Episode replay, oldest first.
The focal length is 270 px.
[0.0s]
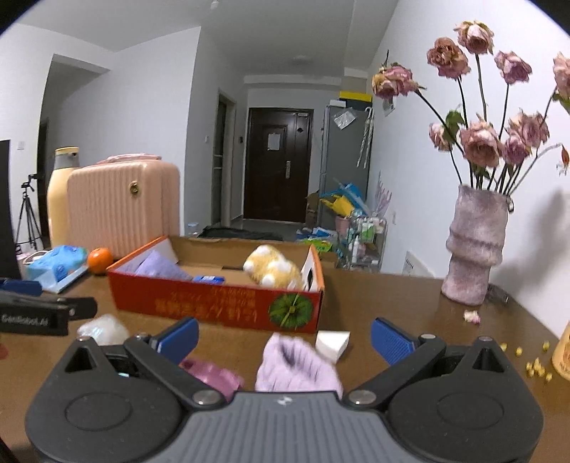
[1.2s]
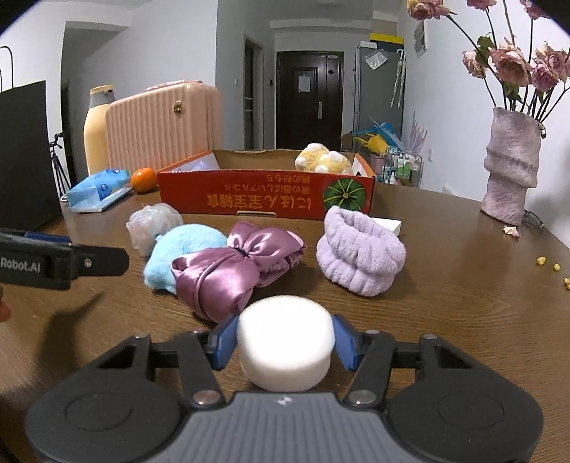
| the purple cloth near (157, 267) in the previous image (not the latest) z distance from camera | 16.5 inches. |
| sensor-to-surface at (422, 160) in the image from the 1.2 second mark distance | 67.2 inches. |
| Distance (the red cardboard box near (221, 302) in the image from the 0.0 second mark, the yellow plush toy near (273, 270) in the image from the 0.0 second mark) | 3.2 inches. |
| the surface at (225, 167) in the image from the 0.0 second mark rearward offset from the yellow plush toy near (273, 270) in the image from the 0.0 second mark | 138.0 inches. |
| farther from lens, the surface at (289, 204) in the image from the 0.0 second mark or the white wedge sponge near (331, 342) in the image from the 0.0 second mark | The surface at (289, 204) in the image from the 0.0 second mark. |
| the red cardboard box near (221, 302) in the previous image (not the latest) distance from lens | 13.4 inches. |
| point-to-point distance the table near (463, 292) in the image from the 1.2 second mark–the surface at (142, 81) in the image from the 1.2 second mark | 138.4 inches. |
